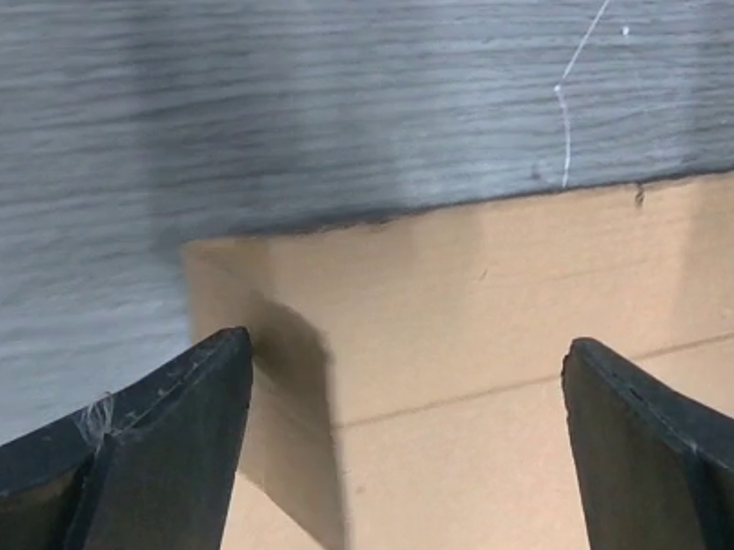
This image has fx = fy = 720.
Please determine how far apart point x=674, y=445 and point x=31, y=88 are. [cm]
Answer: 13.5cm
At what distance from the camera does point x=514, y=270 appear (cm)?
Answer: 19.3cm
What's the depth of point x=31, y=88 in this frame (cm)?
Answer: 14.7cm
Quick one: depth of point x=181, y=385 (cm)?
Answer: 11.3cm
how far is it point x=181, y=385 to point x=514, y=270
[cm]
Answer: 10.7cm
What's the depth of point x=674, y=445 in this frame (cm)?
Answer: 8.5cm
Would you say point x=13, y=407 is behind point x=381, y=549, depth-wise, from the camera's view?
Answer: No
